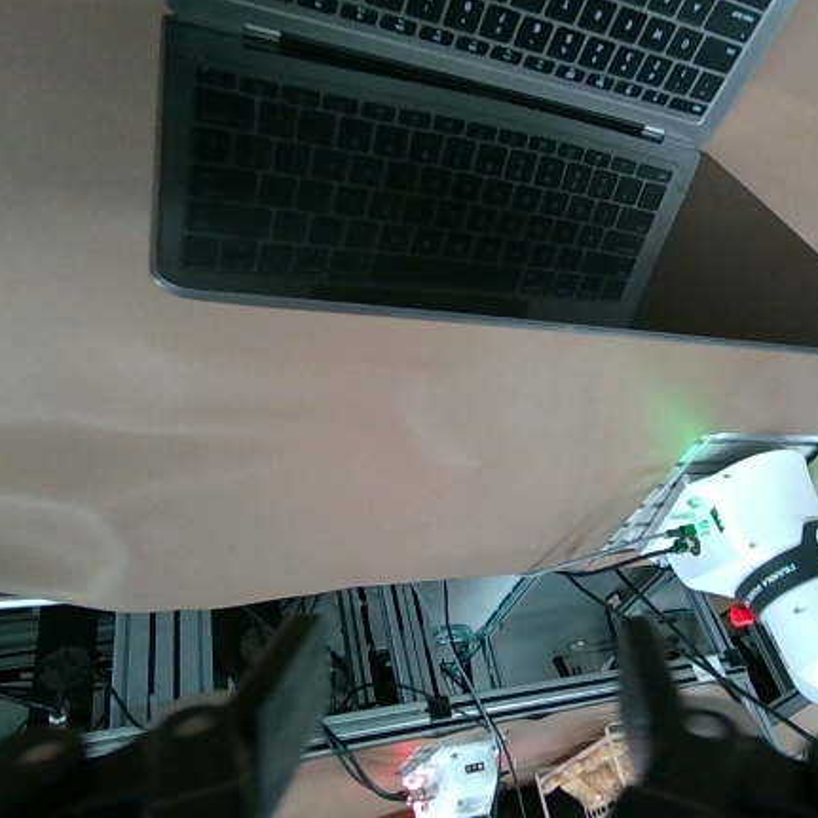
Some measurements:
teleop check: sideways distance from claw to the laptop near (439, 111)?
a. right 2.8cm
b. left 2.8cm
b.
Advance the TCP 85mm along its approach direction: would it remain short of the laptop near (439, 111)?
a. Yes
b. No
a.
